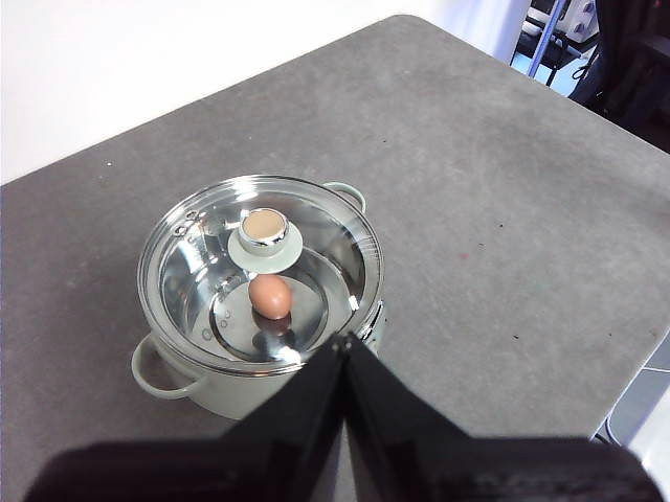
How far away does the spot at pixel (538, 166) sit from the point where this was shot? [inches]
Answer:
31.6 in, roughly.
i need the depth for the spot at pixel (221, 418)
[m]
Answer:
The spot at pixel (221, 418) sits about 0.518 m away.
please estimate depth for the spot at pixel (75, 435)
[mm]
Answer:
It's roughly 499 mm from the lens.
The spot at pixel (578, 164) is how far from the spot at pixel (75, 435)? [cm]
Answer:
I'd say 82.1 cm.
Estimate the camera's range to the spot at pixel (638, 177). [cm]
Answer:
About 79.8 cm.
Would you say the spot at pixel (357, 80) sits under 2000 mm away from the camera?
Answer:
Yep.
